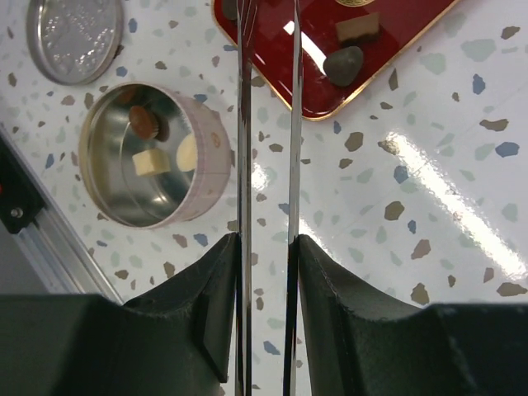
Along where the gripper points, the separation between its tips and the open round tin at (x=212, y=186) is 5.0 inches.
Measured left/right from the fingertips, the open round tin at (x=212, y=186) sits 2.1 inches to the left.
